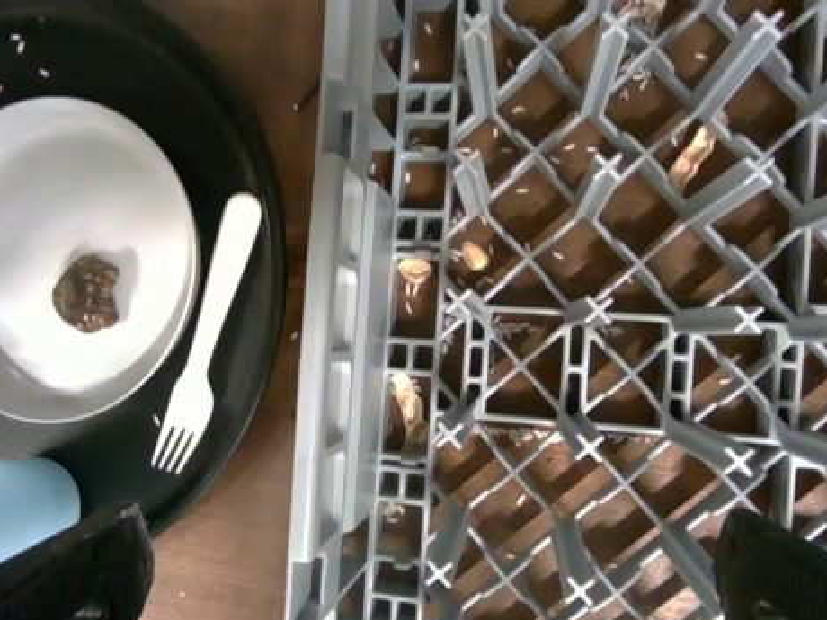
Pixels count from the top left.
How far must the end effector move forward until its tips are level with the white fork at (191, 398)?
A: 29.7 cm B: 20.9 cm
B

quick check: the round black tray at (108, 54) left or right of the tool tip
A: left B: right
A

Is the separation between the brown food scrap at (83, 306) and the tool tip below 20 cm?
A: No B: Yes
A

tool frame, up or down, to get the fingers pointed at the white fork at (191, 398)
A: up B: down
B

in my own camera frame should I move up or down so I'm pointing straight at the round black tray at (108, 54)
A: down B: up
B

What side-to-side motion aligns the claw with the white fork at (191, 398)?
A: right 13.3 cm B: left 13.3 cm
B

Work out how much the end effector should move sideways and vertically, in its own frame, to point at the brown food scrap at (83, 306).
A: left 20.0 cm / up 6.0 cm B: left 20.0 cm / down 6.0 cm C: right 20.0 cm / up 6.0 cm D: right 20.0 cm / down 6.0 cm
B

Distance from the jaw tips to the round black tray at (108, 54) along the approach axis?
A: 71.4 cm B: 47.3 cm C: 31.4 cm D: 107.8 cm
C

